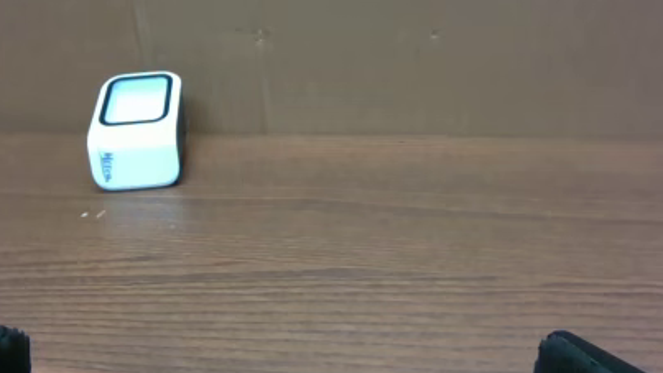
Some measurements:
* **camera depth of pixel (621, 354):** 34 cm
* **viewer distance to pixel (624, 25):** 55 cm
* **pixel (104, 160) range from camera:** 51 cm
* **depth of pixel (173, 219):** 49 cm
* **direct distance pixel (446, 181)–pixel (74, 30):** 48 cm
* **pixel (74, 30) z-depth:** 62 cm
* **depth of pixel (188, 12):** 60 cm
